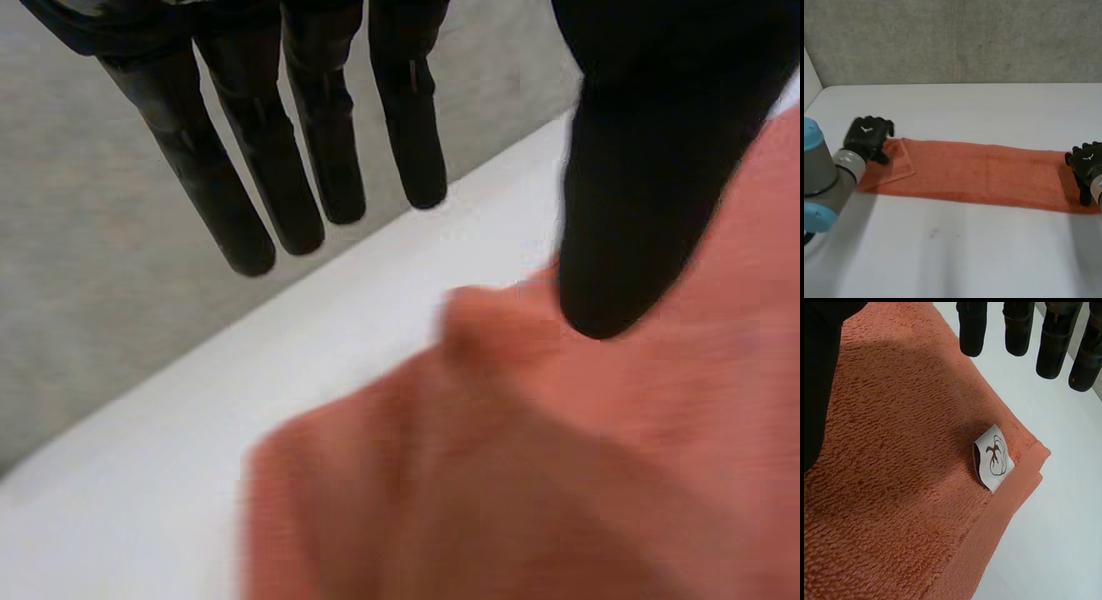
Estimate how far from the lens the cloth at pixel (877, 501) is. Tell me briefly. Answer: Roughly 120 mm from the viewpoint.
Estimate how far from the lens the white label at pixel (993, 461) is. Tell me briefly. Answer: Roughly 183 mm from the viewpoint.
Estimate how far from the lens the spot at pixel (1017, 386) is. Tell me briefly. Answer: Roughly 303 mm from the viewpoint.
